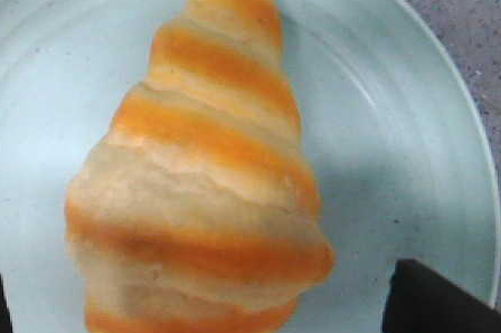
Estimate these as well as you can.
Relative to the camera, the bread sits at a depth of 15 cm.
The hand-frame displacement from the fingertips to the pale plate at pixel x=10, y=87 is 6 cm left, 3 cm up and 9 cm forward.
